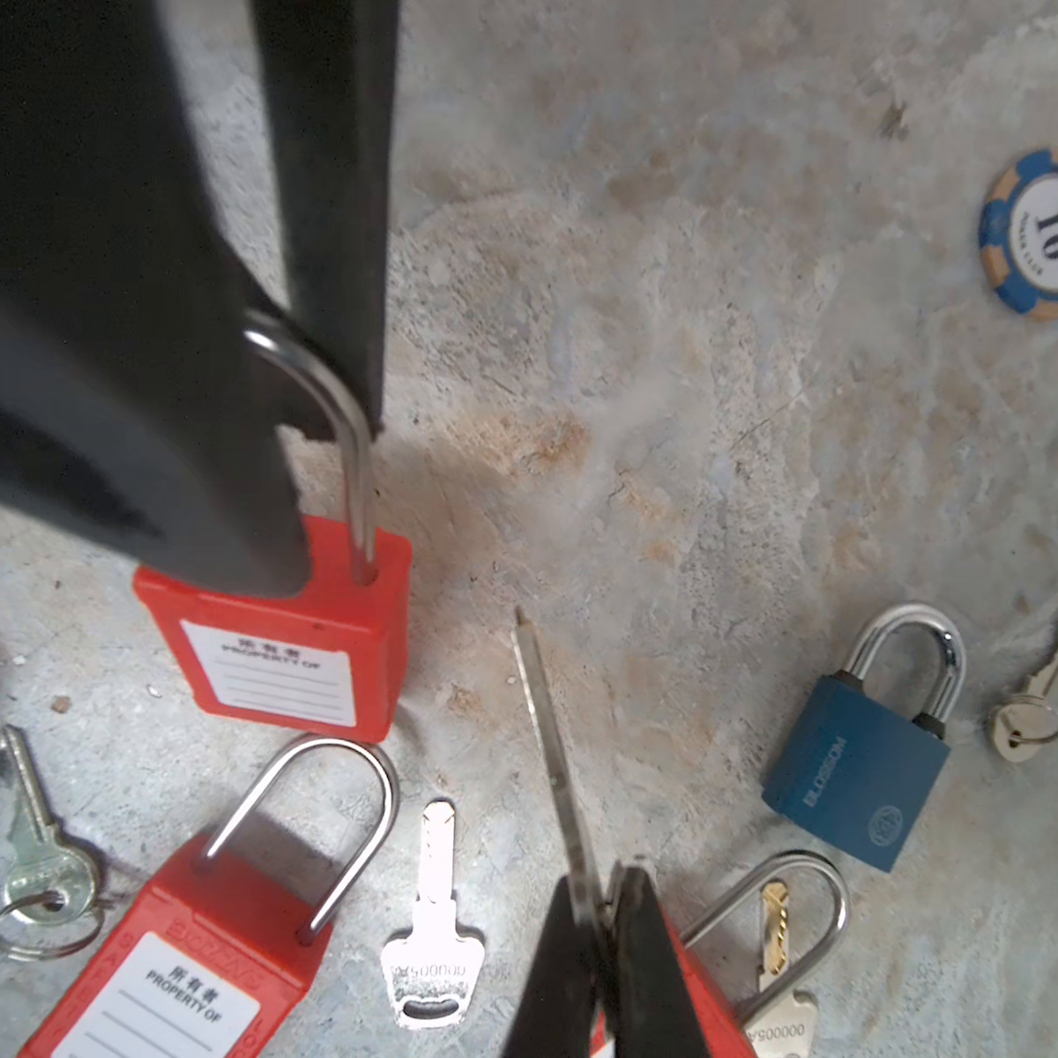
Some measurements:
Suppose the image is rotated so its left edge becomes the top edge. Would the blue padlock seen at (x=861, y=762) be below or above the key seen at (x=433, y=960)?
below

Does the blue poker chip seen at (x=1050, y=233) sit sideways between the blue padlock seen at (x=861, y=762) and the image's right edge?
yes

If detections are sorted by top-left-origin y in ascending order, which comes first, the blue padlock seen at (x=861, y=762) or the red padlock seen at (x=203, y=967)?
the blue padlock

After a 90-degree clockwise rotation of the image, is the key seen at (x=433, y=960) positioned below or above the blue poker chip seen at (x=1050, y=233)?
above

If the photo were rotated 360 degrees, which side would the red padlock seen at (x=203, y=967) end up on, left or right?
left

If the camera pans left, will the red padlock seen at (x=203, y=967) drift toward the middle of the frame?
yes

